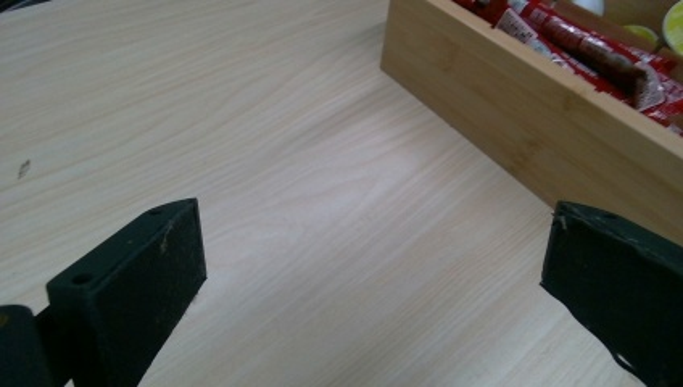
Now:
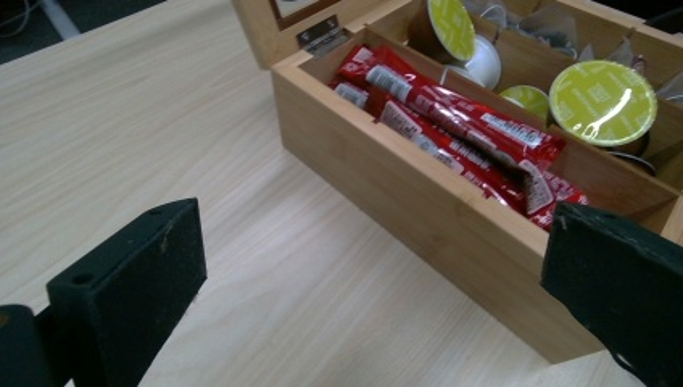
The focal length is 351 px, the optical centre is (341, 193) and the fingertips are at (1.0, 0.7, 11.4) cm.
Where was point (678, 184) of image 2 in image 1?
out of view
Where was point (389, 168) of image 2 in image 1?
[498, 71]
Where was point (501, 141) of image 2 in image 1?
[618, 46]
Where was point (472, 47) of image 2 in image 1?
out of view
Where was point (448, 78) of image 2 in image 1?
[558, 4]
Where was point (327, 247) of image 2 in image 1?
[418, 152]
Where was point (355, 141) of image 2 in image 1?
[468, 46]
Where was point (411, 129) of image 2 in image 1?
[527, 35]
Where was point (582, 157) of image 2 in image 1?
out of view
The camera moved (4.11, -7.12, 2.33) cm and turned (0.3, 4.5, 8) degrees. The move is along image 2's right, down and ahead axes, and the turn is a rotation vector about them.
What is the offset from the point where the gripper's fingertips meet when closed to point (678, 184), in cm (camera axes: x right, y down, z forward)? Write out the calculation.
Match in image 1: out of view, so can't triangulate
Depth by eye ≈ 18.5 cm
Right of the camera ≈ 18.0 cm
Down from the camera ≈ -0.5 cm
From the fingertips = (right, down, depth) − fingertips = (18.0, -0.5, 18.5) − (1.0, 0.7, 11.4) = (17.0, -1.2, 7.1) cm
If I closed now, would that point be between the fingertips? no
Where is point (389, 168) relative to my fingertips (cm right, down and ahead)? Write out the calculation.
Match in image 1: (498, 71)
Lens distortion: small
With the camera's turn undone = (498, 71) rotated by (-0.3, -4.5, -8) degrees = (448, 58)
Parallax in y = 58 − 168 = -110 px
Pixels from centre = 58 − 193 = -135 px
Depth = (focal length × move down − pixels from centre × move ahead) ÷ parallax = (351 × (-7.12) − (-135) × 2.33) ÷ (-110) = (-2499.12 − (-314.55)) ÷ (-110) = -2184.57 ÷ (-110) = 19.9 cm
Right of the camera = (x − centre x) × depth ÷ focal length = (389 − 341) × 19.9 ÷ 351 = 2.7 cm
Down from the camera = (y − centre y) × depth ÷ focal length = (168 − 193) × 19.9 ÷ 351 = -1.4 cm
From the fingertips = (right, down, depth) − fingertips = (2.7, -1.4, 19.9) − (1.0, 0.7, 11.4) = (1.7, -2.1, 8.5) cm
If I closed now, would that point be between the fingertips? no
